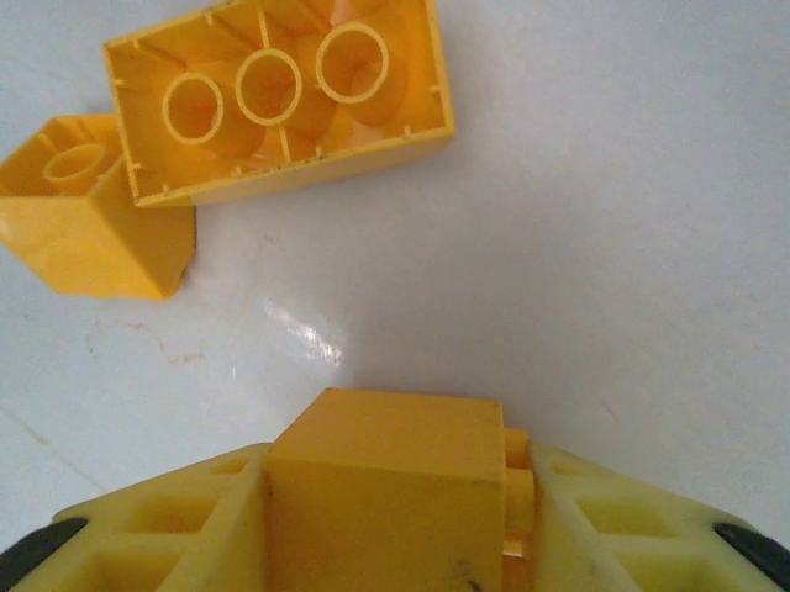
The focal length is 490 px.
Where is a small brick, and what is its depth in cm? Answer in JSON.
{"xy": [87, 222], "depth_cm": 9.3}
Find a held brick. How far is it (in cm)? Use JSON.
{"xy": [383, 475], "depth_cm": 7.4}
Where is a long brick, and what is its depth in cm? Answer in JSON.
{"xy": [278, 99], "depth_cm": 9.3}
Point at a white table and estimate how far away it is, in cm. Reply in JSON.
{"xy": [593, 247], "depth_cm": 9.7}
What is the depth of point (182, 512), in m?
0.073
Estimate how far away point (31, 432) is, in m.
0.139
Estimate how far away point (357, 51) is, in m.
0.086
